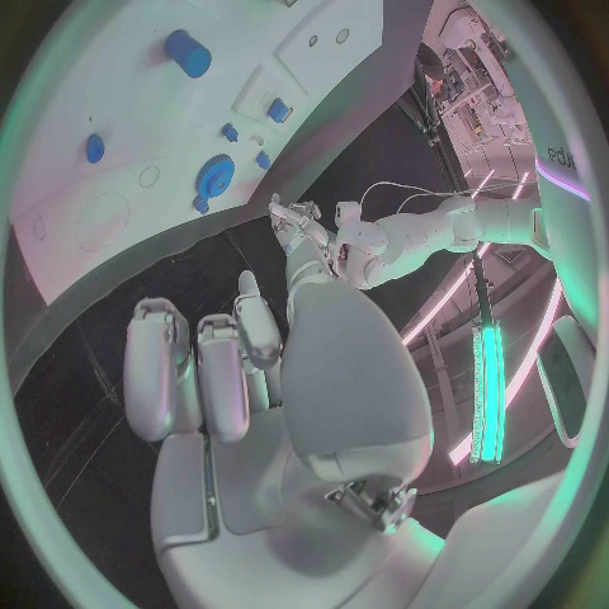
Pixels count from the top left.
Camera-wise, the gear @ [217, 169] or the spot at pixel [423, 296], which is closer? The gear @ [217, 169], by the look of it.
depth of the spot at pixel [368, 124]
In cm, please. It's 49.4cm away.
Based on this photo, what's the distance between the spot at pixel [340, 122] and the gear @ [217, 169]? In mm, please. Around 364mm, point to point.
